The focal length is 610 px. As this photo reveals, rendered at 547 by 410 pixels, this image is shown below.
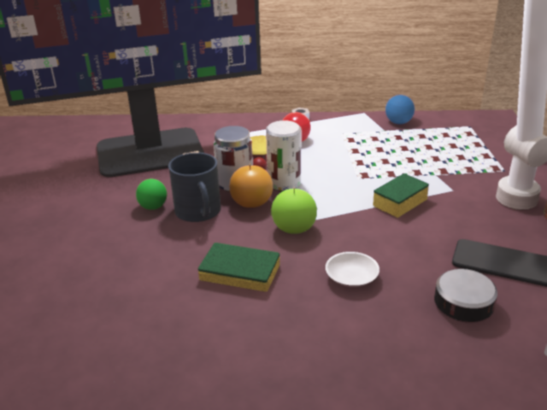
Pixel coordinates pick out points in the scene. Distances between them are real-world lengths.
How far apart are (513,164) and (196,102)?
3.210ft

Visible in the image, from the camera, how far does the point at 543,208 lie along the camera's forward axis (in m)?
1.11

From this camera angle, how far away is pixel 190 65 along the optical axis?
125.5 cm

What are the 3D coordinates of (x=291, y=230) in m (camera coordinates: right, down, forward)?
(0.031, 0.042, 1.033)

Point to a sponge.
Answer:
[400,195]

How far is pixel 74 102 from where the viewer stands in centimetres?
179.5

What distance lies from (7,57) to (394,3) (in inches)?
38.50

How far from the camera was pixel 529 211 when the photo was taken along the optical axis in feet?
3.62

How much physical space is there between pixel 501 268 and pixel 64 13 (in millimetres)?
889

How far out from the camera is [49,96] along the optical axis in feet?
3.96

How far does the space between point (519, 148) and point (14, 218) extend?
90.9 cm

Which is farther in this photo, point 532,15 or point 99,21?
point 99,21

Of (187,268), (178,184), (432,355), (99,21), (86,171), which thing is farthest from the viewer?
(86,171)

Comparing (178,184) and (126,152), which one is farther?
(126,152)

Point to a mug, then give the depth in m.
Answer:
(195, 189), 1.065 m

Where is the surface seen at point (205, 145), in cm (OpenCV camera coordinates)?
(-15.0, -13.1, 135.7)

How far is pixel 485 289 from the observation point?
2.867 feet

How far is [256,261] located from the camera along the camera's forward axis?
3.146 feet

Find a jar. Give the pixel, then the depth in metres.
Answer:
[232,152], 1.133 metres

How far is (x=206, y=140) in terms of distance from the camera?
137.9 cm
